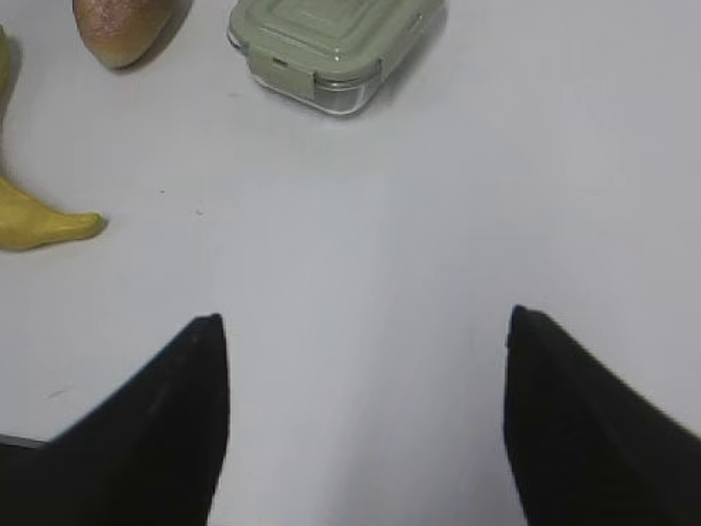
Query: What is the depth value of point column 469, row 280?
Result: 388 mm
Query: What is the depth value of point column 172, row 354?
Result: 104 mm
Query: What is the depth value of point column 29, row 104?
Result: 460 mm
